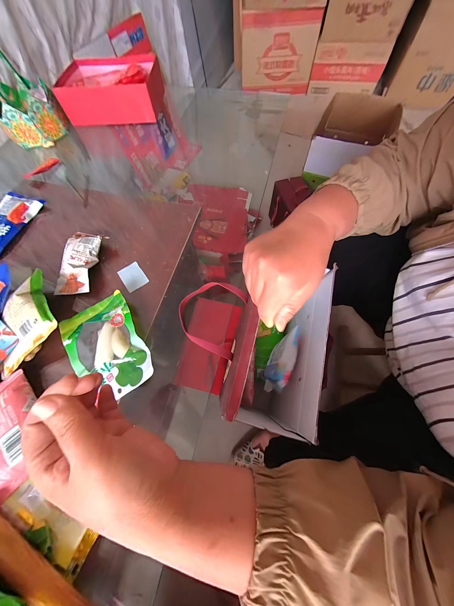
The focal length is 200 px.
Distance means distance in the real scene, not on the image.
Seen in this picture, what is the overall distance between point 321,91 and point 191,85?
108.6cm

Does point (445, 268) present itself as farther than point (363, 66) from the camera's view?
No

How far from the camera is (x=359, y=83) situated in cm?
164.2

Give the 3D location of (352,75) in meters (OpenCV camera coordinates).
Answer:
(0.997, -1.803, 1.610)

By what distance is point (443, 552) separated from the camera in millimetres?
144

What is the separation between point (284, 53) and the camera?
1.599 m

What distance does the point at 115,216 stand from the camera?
3.554ft

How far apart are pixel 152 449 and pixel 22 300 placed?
0.315 meters

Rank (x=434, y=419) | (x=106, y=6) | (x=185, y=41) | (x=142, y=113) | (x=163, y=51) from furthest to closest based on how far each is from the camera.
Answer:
(x=185, y=41) > (x=163, y=51) > (x=106, y=6) > (x=142, y=113) > (x=434, y=419)

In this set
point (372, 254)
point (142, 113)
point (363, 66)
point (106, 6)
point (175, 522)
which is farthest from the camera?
point (363, 66)

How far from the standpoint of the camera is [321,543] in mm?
145

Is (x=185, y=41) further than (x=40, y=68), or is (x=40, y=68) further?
(x=185, y=41)

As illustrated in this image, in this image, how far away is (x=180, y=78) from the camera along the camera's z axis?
142.6cm

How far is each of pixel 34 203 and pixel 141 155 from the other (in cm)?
88.8

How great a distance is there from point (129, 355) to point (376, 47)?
2538mm

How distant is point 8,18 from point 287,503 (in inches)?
49.19

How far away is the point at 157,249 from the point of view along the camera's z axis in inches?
16.31

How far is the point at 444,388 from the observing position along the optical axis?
0.722 feet

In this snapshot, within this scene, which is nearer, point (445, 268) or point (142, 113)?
point (445, 268)

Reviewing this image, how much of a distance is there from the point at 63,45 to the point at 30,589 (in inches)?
53.72

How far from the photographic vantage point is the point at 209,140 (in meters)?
1.359

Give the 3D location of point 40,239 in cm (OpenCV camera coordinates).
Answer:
(-71.5, -24.5, 77.8)

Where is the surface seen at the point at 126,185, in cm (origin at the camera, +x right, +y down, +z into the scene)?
(-54.8, -63.8, 110.3)
